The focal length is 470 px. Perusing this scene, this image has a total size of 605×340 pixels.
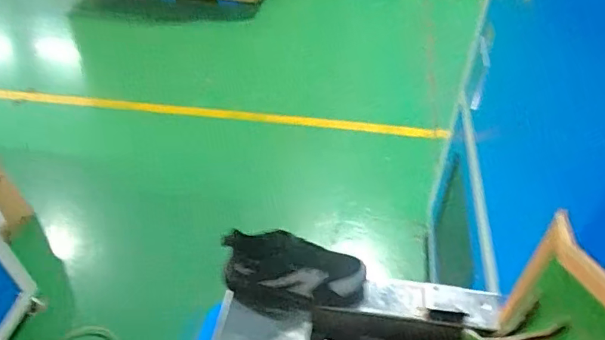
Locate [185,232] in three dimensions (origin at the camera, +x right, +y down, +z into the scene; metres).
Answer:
(-0.499, 0.267, 2.018)

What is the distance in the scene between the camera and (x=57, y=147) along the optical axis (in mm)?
2093

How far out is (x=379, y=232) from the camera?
1855mm

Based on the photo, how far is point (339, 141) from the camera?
2.124 m

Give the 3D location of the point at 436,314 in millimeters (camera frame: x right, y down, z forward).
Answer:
(235, 253, 828)

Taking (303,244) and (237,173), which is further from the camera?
(237,173)

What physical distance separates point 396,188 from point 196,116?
0.991 meters

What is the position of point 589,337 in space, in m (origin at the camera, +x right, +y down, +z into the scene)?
(0.385, 0.224, 0.632)

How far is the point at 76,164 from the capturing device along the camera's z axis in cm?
206.5

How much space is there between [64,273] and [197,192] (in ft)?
2.009

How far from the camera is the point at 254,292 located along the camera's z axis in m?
0.854

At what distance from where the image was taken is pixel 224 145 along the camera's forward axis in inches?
86.58

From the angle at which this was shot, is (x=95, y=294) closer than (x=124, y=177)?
Yes

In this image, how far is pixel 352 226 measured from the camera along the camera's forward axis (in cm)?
181.3

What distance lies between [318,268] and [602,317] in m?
0.426

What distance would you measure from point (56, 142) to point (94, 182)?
268 millimetres

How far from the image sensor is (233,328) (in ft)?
2.719

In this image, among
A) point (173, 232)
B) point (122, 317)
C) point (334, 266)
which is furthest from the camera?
point (173, 232)

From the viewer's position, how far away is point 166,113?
2212 mm

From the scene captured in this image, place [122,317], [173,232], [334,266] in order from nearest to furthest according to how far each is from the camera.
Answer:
[334,266]
[122,317]
[173,232]

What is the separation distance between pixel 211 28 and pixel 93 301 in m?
1.696

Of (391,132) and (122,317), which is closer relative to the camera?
(122,317)

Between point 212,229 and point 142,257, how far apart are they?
30.6cm
